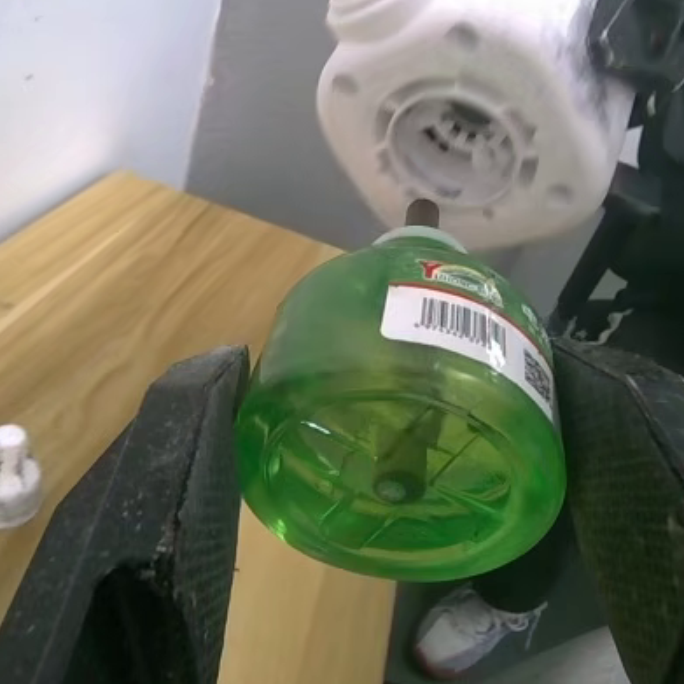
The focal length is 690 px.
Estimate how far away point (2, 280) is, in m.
0.41
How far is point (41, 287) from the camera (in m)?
0.42
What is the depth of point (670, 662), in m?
0.06
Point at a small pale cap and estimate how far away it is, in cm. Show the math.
Pixel: (4, 480)
Edge pixels: (5, 425), (5, 529)
Size in the image = 529 - 425 = 104 px
True size ~ 4.3 cm
Distance = focal length * true size / size in the image = 690 * 4.3 / 104 = 28.5 cm
